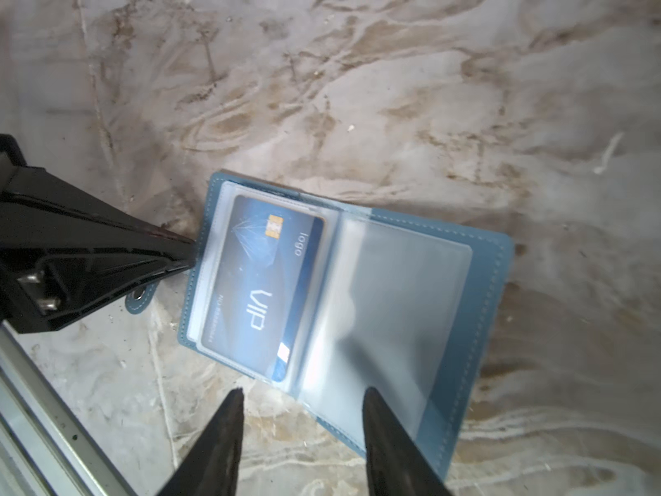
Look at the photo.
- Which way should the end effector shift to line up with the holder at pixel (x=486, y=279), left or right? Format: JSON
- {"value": "right"}
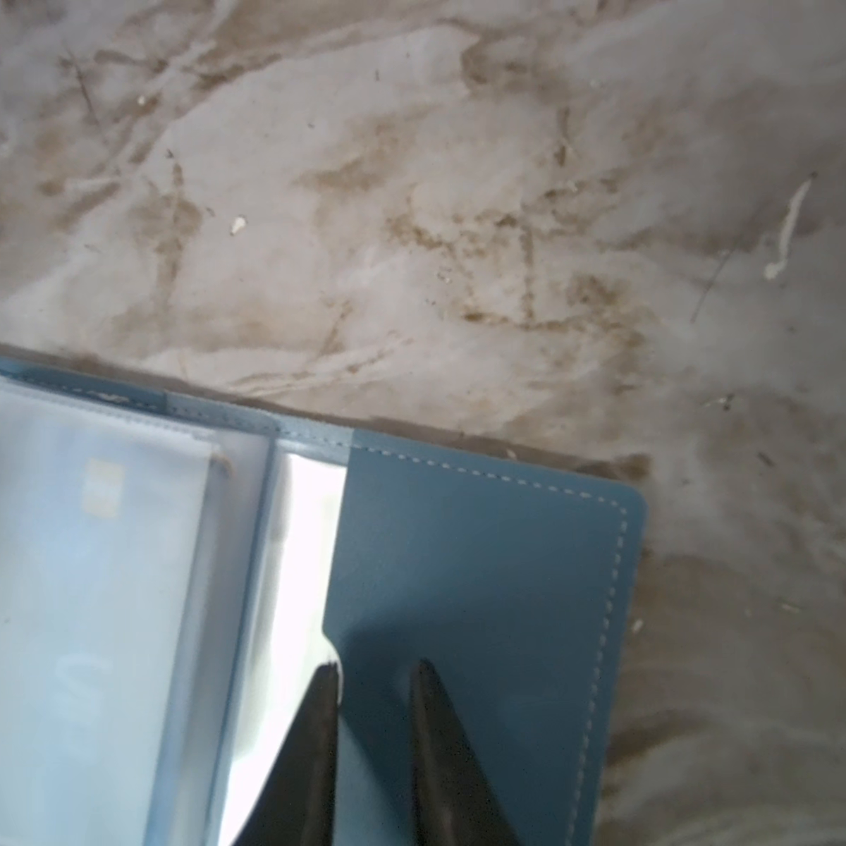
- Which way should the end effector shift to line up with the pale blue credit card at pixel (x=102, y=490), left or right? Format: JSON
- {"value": "left"}
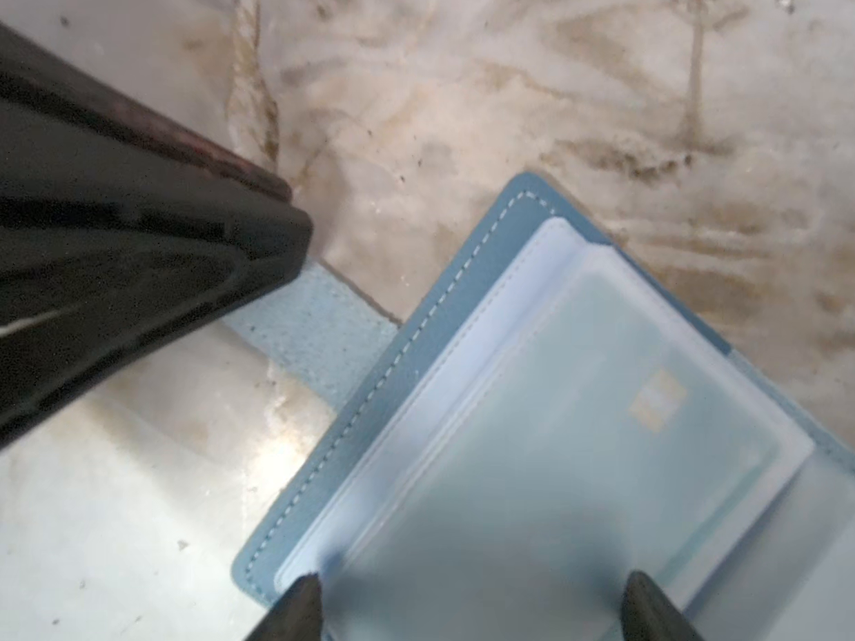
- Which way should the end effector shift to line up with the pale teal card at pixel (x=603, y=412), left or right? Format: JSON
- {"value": "right"}
